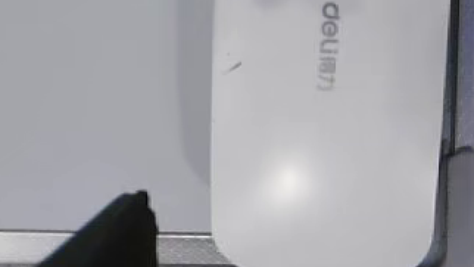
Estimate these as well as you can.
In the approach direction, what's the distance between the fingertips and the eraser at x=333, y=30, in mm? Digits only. 74
